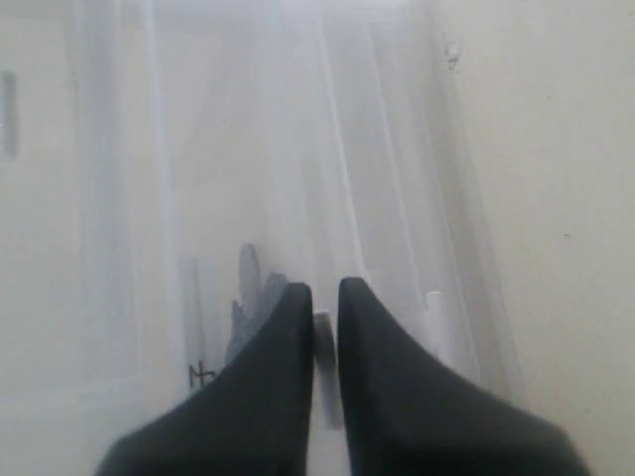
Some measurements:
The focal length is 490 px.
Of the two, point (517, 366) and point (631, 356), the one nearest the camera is point (631, 356).
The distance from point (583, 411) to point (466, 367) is 5.4 centimeters.
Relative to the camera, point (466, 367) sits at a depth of 22.2 centimeters.
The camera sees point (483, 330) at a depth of 21.6 centimeters.
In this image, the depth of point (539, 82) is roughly 18.7 centimeters.
